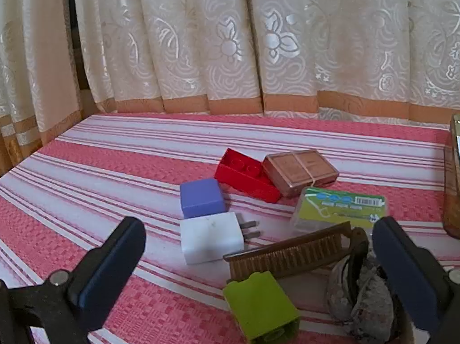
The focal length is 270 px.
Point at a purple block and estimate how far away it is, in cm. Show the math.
Position in the image: (202, 198)
Endpoints: (180, 201), (223, 194)
Size in pixels = sqrt((223 - 180)**2 + (201 - 194)**2) = 44 px
Real size ~ 4.0 cm
Distance from the camera = focal length * real size / size in pixels = 270 * 4.0 / 44 = 24.5 cm
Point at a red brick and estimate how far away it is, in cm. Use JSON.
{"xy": [246, 175], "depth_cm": 24.6}
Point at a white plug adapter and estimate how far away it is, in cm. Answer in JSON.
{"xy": [212, 236], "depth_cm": 19.5}
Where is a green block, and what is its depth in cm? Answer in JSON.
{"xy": [261, 311], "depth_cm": 12.7}
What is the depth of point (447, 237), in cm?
19.2
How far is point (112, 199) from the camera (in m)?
0.27
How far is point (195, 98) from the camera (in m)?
0.48
